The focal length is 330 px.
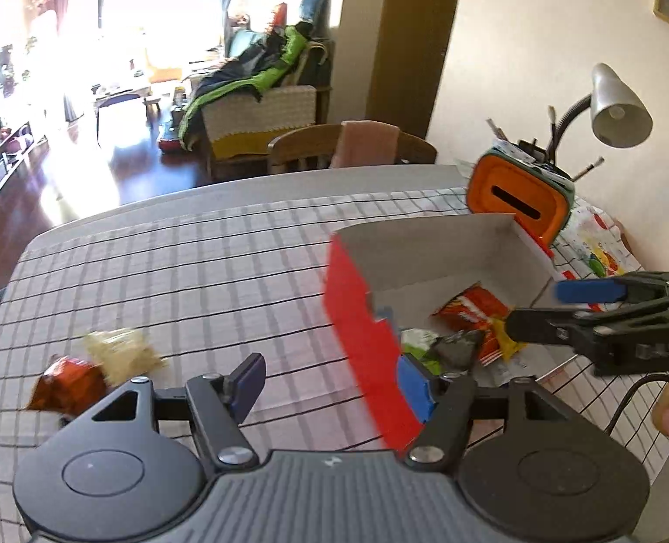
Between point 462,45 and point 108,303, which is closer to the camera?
point 108,303

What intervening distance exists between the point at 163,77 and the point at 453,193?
438.5 cm

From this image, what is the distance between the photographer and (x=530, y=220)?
19.39 inches

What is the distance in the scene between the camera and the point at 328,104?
6.648 ft

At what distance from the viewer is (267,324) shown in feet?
1.224

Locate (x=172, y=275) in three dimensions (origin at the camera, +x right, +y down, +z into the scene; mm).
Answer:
(-222, 4, 409)

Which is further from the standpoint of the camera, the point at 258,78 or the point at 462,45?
the point at 258,78

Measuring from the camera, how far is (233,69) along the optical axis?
1748 mm

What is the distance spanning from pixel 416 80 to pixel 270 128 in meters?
1.288

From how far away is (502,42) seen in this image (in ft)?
2.583

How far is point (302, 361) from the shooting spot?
34.4 centimetres

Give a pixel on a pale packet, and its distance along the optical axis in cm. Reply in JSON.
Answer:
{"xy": [122, 351], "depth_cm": 26.6}

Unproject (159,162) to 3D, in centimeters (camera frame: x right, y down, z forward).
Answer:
(-143.8, -90.8, 230.6)

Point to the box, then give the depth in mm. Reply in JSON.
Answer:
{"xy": [427, 248], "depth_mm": 403}

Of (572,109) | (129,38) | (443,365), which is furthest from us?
(129,38)

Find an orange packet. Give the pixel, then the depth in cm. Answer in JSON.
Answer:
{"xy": [67, 385], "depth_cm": 21.7}

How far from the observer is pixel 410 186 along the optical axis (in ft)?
2.143

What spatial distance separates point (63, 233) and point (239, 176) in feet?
5.559

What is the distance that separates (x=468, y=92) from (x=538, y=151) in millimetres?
666

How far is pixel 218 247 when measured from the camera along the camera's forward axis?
0.459 meters
